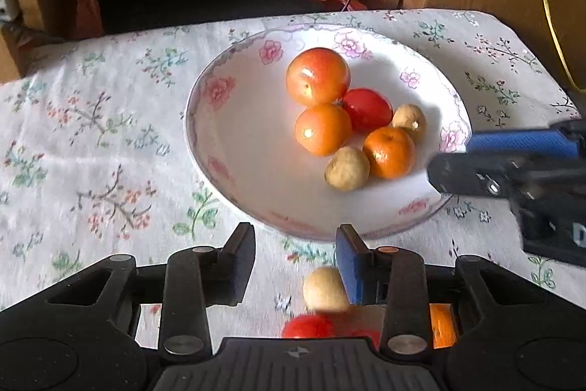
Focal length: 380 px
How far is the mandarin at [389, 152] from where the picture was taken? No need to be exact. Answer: ~21cm.
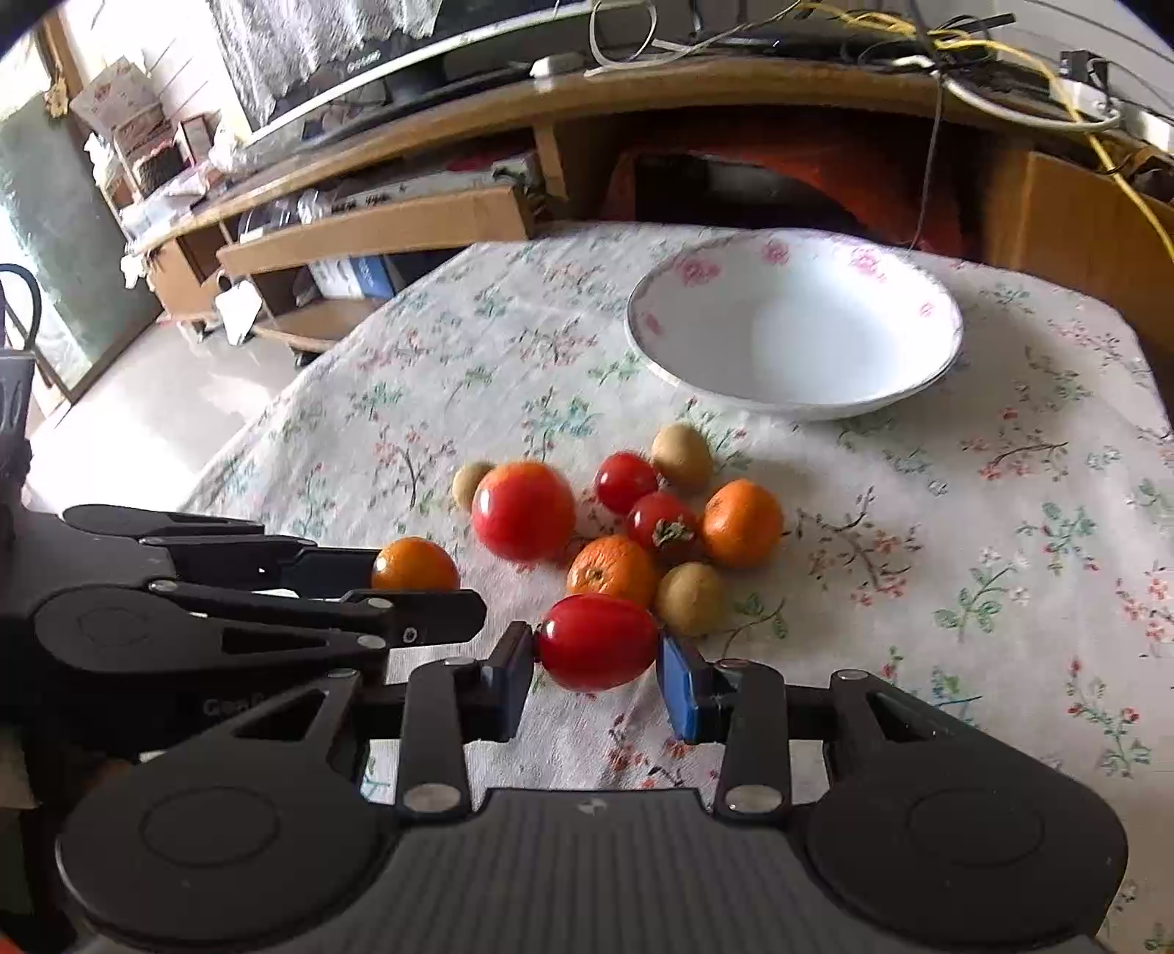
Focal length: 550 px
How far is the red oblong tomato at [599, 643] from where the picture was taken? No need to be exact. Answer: ~13cm.
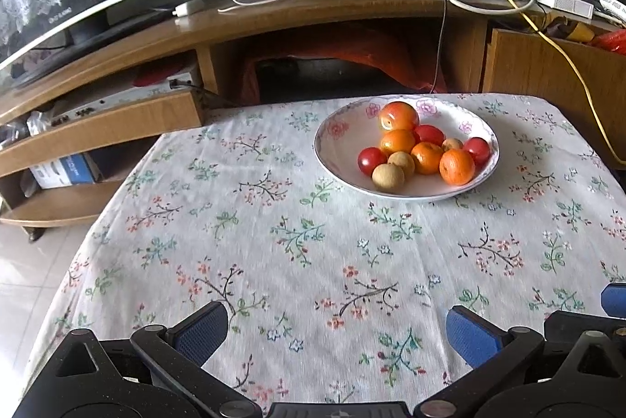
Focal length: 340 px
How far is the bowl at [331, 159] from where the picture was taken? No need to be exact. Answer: ~32cm.
